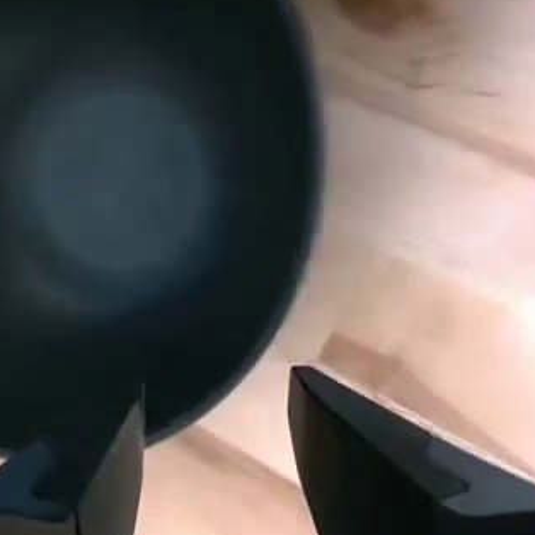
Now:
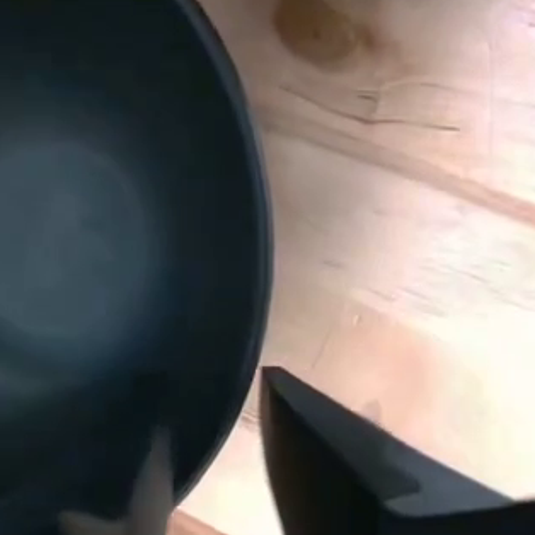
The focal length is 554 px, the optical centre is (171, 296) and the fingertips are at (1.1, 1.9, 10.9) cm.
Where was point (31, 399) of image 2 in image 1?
[85, 322]
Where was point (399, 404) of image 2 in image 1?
[424, 346]
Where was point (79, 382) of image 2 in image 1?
[128, 307]
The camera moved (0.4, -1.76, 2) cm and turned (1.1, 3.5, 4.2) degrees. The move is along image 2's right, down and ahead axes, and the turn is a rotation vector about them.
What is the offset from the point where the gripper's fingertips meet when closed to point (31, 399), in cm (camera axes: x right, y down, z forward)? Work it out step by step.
In image 1: (85, 322)
Lens distortion: small
Without the rotation = (85, 322) rotated by (-1.1, -3.5, -4.2) degrees = (52, 341)
Parallax in y = 341 - 399 = -58 px
Pixels from centre = 341 - 296 = 45 px
Depth = (focal length * move down - pixels from centre * move ahead) / parallax = (554 * (-1.76) - 45 * 2) / (-58) = (-975.04 - 90) / (-58) = -1065.04 / (-58) = 18.4 cm
Right of the camera = (x - centre x) * depth / focal length = (31 - 171) * 18.4 / 554 = -4.6 cm
Down from the camera = (y - centre y) * depth / focal length = (399 - 296) * 18.4 / 554 = 3.4 cm
From the fingertips = (right, down, depth) - fingertips = (-4.6, 3.4, 18.4) - (1.1, 1.9, 10.9) = (-5.7, 1.5, 7.5) cm
Is that point where the fingertips would close? no
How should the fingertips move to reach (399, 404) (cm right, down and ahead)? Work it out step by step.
In image 1: (424, 346)
Lens distortion: small
Without the rotation = (424, 346) rotated by (-1.1, -3.5, -4.2) degrees = (388, 338)
Parallax in y = 338 - 404 = -66 px
Pixels from centre = 338 - 296 = 42 px
Depth = (focal length * move down - pixels from centre * move ahead) / parallax = (554 * (-1.76) - 42 * 2) / (-66) = (-975.04 - 84) / (-66) = -1059.04 / (-66) = 16.0 cm
Right of the camera = (x - centre x) * depth / focal length = (399 - 171) * 16.0 / 554 = 6.6 cm
Down from the camera = (y - centre y) * depth / focal length = (404 - 296) * 16.0 / 554 = 3.1 cm
From the fingertips = (right, down, depth) - fingertips = (6.6, 3.1, 16.0) - (1.1, 1.9, 10.9) = (5.5, 1.2, 5.1) cm
Is that point where the fingertips would close? no
